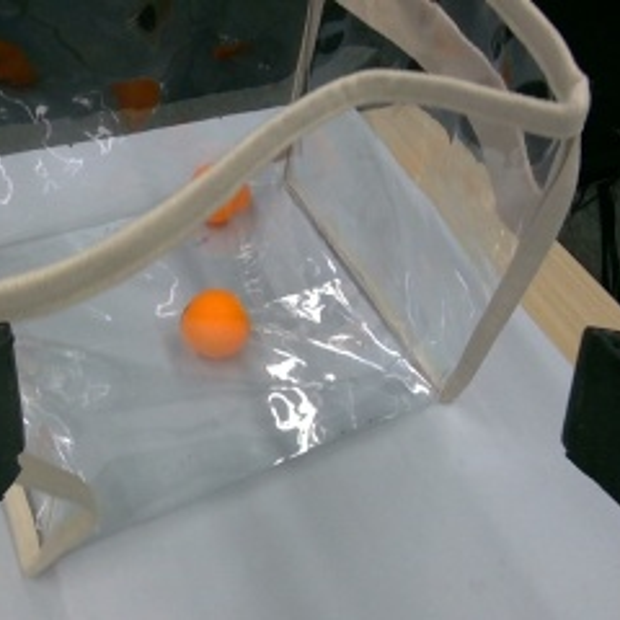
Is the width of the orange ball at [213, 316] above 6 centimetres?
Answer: No.
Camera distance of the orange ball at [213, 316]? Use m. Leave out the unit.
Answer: 0.32
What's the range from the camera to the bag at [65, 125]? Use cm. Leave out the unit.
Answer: 35
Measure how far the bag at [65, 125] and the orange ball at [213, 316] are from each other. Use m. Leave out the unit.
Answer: 0.16
